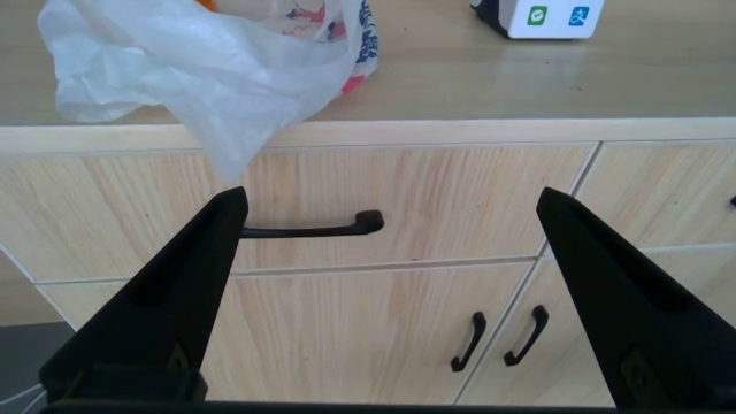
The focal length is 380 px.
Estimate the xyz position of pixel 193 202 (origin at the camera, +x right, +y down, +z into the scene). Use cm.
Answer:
(-11.8, -0.6, 25.8)

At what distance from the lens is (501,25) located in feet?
1.20

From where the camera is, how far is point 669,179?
11.61 inches

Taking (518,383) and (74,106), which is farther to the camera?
(518,383)

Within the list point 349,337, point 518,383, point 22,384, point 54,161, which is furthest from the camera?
point 22,384

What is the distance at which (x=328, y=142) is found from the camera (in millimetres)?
231

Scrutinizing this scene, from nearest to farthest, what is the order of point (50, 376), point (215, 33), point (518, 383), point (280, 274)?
point (50, 376)
point (215, 33)
point (280, 274)
point (518, 383)

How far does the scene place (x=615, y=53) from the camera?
35.9cm

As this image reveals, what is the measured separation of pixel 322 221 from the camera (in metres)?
0.28

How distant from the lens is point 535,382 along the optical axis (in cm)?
58.4

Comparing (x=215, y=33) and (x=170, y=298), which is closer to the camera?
(x=170, y=298)

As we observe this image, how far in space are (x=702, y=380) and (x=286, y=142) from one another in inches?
8.11

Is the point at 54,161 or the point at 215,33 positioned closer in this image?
the point at 215,33

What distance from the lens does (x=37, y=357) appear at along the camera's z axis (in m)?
1.03

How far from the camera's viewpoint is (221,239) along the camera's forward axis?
10.6 centimetres

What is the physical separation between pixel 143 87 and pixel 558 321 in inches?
18.32

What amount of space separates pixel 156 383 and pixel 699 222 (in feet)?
1.44

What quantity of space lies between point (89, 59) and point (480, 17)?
0.38 metres

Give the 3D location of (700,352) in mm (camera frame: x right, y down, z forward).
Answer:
(62, 26, 70)

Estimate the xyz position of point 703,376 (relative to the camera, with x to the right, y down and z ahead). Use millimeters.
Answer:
(59, 29, 66)

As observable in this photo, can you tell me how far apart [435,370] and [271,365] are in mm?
211

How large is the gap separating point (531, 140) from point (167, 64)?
21.5 cm

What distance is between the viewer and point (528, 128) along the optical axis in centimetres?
24.6
